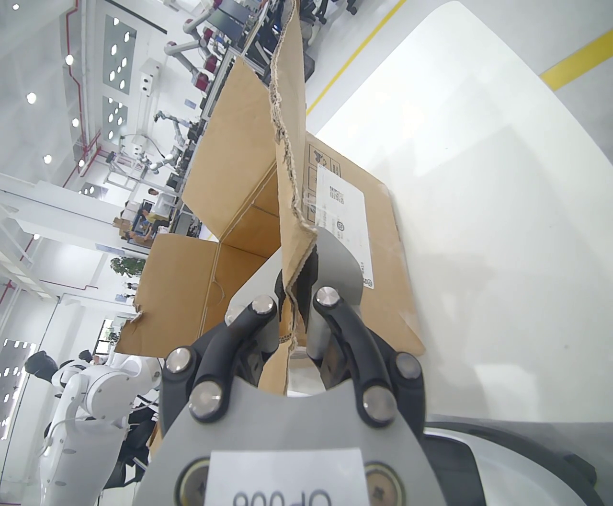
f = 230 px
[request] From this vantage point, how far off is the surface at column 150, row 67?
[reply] Approximately 405.8 cm.
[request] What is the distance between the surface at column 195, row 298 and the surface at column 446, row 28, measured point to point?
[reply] Approximately 60.1 cm.
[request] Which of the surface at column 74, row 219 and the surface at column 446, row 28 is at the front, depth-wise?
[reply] The surface at column 446, row 28.
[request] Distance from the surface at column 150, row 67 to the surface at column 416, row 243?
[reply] Approximately 575.1 cm.
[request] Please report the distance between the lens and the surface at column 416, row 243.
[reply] Approximately 27.2 cm.
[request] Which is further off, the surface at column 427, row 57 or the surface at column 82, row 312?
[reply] The surface at column 82, row 312.
